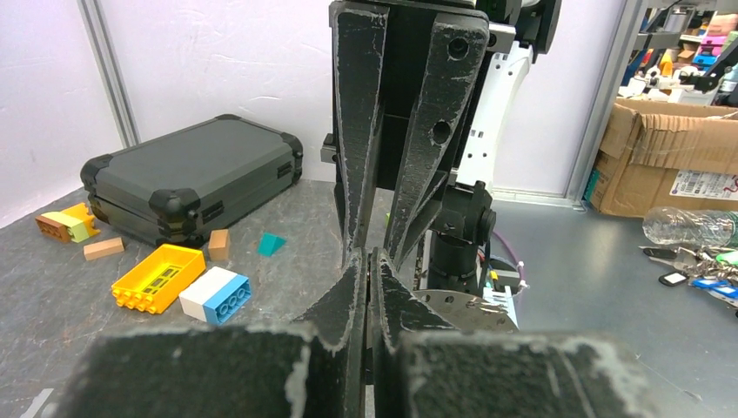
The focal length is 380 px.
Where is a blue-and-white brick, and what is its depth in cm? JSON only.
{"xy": [218, 292], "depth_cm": 47.1}
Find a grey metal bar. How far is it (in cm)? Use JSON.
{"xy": [93, 17], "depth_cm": 76.5}
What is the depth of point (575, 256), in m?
0.610
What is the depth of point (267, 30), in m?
0.737
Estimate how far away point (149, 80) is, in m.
0.833
